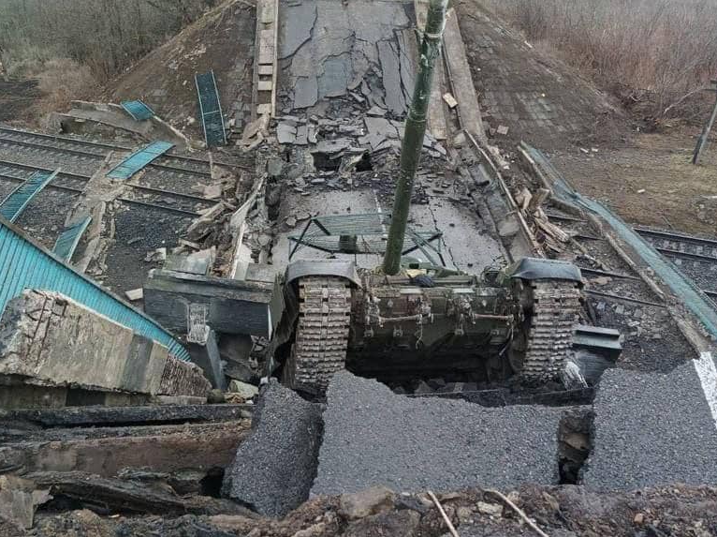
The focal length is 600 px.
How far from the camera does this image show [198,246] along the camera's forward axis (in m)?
11.7

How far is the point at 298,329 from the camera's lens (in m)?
5.60

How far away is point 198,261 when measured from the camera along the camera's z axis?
892 centimetres

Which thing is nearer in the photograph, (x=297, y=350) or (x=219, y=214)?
(x=297, y=350)

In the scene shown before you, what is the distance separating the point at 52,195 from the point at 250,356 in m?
8.38

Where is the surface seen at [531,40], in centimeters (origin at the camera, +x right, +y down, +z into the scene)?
(733, -967, 2494)

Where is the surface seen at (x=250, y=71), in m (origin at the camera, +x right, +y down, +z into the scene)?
(-3.23, -5.88, 17.56)

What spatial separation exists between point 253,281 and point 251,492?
14.9 feet

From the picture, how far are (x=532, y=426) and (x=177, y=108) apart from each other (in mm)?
16124

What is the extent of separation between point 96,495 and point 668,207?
14944 millimetres

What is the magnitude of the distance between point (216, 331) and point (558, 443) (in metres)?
5.12

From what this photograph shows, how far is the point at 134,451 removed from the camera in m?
3.90

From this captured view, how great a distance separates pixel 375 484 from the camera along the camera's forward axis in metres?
3.36

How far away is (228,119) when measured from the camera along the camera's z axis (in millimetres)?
16956

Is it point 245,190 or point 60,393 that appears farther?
point 245,190

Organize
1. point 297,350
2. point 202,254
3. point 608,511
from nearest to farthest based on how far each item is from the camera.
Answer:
point 608,511, point 297,350, point 202,254

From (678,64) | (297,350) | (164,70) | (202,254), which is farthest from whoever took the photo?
(678,64)

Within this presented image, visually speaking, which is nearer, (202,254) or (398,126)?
(202,254)

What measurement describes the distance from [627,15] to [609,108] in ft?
39.4

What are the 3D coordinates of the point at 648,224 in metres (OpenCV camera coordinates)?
(6.81, -1.04, 14.04)

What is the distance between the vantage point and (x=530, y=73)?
1956cm

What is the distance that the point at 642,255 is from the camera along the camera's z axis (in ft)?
39.0

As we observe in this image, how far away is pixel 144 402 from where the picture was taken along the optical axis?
18.5 ft
